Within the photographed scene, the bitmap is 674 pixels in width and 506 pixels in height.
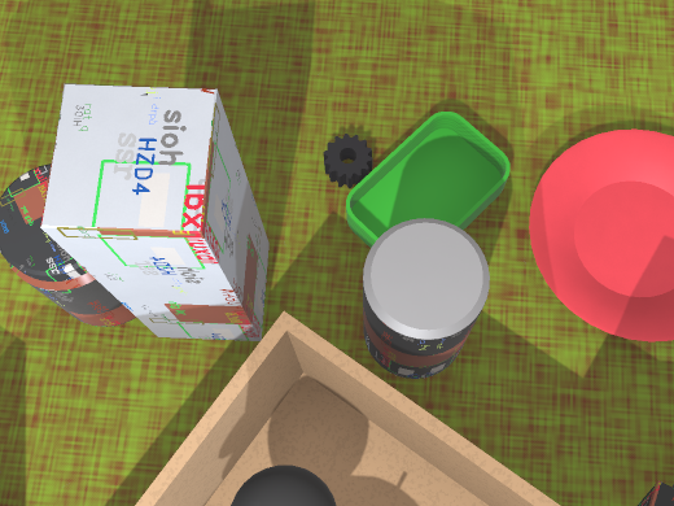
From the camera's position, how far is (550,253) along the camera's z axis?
53.7 centimetres

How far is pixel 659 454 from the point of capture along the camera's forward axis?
506 millimetres

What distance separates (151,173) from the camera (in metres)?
0.35

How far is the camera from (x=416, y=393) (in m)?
0.52

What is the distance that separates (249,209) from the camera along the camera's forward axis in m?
0.47

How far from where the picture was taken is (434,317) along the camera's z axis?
415 mm

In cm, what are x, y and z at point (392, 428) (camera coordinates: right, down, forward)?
(3.3, 10.4, 48.2)

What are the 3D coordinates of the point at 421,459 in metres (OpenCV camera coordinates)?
(0.053, 0.129, 0.508)

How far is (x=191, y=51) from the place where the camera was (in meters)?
0.61

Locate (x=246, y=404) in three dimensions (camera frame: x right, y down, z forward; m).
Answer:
(-0.048, 0.081, 0.438)

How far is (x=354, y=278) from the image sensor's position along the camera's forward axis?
21.67 inches

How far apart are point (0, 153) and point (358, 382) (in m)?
0.33

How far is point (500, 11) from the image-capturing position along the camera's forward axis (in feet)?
2.01
